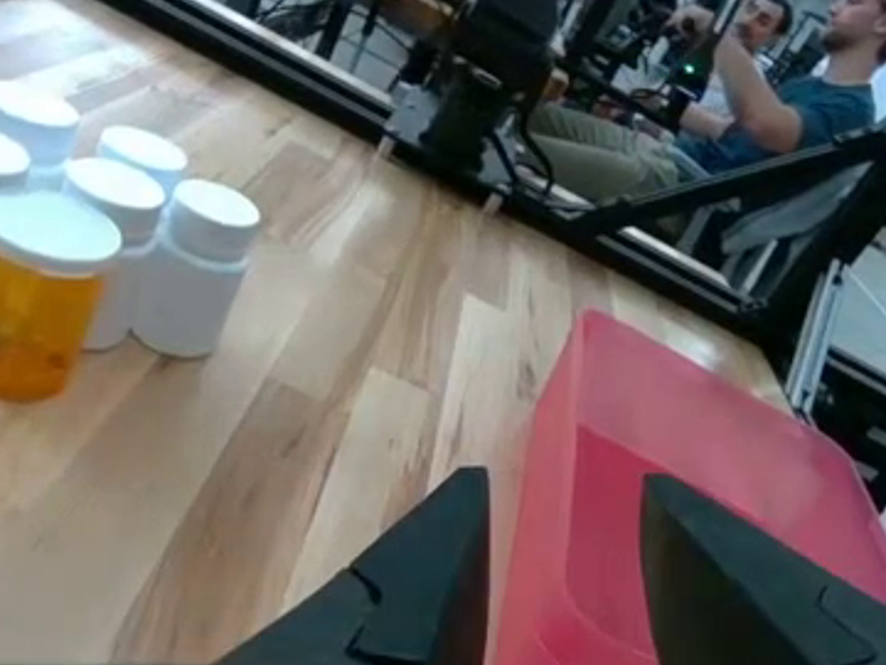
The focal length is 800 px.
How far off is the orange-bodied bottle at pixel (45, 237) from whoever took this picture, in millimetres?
268 millimetres
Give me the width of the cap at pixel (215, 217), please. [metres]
0.03 metres
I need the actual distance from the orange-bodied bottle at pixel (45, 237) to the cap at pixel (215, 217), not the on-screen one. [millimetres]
73 millimetres
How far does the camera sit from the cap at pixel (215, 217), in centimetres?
33 centimetres
